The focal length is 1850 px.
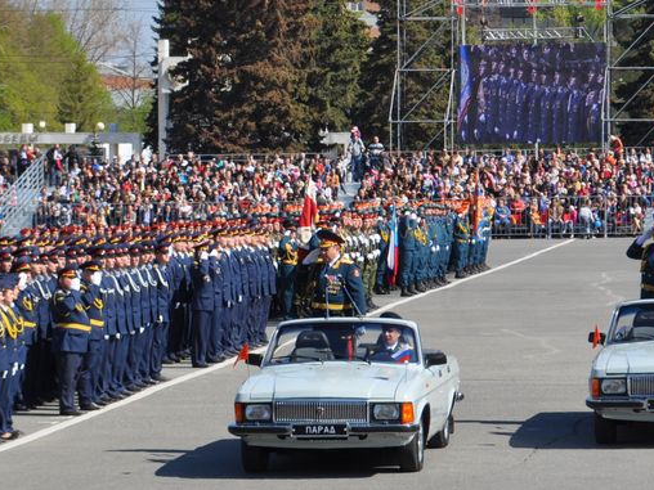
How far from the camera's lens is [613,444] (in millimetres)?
15618

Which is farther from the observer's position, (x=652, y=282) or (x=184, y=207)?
(x=184, y=207)

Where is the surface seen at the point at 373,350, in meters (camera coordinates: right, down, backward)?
(0.38, 0.86, -15.11)

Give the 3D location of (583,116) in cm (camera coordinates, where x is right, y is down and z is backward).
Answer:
(896, -449, -6433)

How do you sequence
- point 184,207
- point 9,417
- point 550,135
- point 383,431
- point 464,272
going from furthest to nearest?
1. point 550,135
2. point 184,207
3. point 464,272
4. point 9,417
5. point 383,431

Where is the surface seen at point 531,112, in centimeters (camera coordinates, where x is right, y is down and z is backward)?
(714, -464, -6460)

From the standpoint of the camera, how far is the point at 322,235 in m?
18.9

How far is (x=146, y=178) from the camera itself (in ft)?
197

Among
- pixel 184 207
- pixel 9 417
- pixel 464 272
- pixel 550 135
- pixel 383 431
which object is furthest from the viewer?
pixel 550 135

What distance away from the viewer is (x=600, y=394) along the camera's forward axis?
49.8 ft

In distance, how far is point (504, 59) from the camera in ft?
212

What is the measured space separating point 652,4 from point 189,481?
224 feet

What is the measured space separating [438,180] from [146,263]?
3992 centimetres

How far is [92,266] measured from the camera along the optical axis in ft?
62.9

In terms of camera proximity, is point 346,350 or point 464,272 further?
point 464,272

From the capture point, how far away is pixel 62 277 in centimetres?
1885

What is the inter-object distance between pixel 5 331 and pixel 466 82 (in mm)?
48938

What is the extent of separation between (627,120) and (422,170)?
780cm

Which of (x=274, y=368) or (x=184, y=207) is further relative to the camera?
(x=184, y=207)

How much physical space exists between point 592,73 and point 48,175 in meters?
19.0

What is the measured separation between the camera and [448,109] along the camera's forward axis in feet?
215

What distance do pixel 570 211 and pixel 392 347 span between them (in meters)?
45.8

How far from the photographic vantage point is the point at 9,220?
183ft
